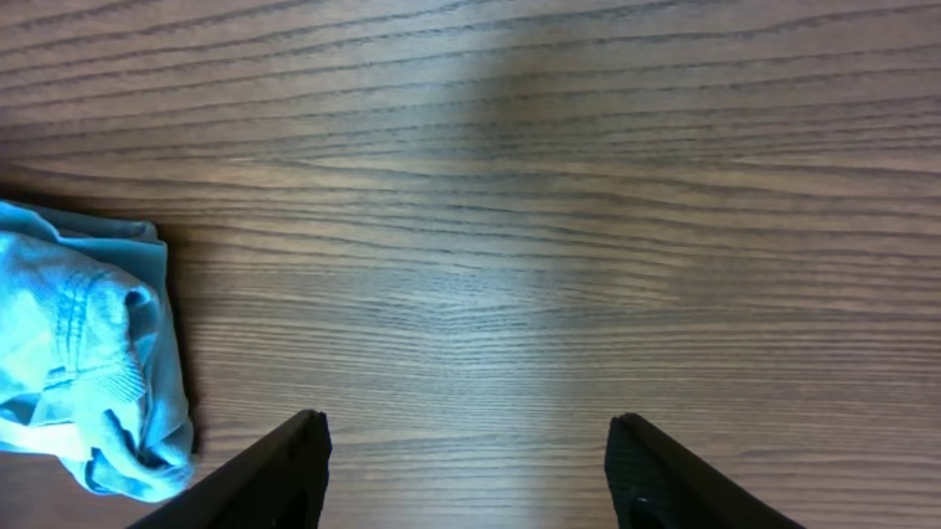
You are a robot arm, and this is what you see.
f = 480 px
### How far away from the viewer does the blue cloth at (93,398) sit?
Estimated at 21.9 cm.

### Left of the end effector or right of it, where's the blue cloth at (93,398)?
Hmm, left.

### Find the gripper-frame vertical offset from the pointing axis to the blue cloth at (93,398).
Go 7.8 cm down.

